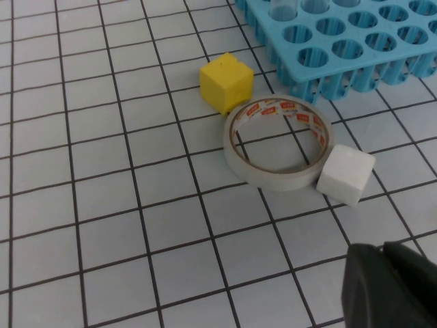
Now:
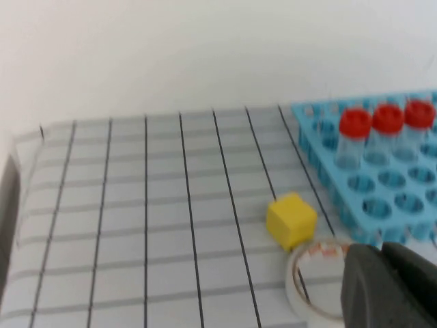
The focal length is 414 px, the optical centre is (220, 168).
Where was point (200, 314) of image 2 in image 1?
[135, 188]
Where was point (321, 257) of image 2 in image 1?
[260, 117]
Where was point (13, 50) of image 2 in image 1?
out of view
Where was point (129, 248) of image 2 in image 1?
[49, 130]
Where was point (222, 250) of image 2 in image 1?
[154, 122]
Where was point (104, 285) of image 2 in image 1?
[25, 171]
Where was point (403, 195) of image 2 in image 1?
[342, 42]
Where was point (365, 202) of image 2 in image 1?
[301, 53]
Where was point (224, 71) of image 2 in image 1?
out of view
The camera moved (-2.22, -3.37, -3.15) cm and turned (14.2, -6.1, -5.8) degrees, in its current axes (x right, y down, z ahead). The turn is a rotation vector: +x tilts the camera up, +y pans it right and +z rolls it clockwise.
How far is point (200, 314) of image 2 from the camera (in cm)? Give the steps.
Same point in image 1: (135, 188)
Lens distortion: small
Without the rotation = (135, 188) rotated by (-14.2, 6.1, 5.8) degrees = (171, 286)
Parallax in x = 171 - 200 = -29 px
Pixels from centre = 171 - 220 = -49 px
Depth = (focal length × move right - pixels from centre × move ahead) / parallax = (414 × (-2.22) - (-49) × (-3.15)) / (-29) = (-919.08 - 154.35) / (-29) = -1073.43 / (-29) = 37.0 cm
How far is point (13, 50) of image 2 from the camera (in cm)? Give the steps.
Same point in image 1: out of view, so can't triangulate
Depth ≈ 54.1 cm
